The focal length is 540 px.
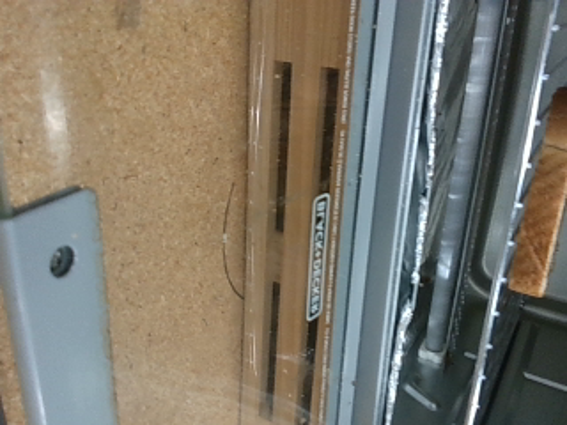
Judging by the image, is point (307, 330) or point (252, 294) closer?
point (307, 330)

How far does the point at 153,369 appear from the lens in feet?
0.840

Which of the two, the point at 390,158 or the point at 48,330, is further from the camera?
the point at 390,158

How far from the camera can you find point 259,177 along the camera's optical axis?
11.09 inches

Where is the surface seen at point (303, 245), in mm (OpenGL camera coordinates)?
(6, -16, -252)

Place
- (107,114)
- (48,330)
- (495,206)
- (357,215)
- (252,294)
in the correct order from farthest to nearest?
(495,206), (252,294), (357,215), (107,114), (48,330)

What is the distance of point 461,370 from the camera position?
38.7 centimetres

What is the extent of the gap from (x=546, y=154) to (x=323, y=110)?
4.02 inches

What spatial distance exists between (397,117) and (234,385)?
7.42 inches

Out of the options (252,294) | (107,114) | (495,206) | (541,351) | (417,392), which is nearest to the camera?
(107,114)

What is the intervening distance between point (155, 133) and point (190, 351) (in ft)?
0.392

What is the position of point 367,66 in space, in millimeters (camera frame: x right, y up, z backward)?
(31, 59, -222)

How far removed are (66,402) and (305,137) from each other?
160 mm

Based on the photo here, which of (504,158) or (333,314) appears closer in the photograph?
(333,314)

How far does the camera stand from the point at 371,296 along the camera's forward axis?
0.913ft

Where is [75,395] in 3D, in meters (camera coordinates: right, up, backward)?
(-0.051, -0.043, -0.128)

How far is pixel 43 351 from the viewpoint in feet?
0.384

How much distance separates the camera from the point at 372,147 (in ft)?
0.795

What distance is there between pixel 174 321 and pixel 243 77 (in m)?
0.123

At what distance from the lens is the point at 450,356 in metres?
0.400

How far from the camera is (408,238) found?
0.879ft

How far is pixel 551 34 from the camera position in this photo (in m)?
0.204
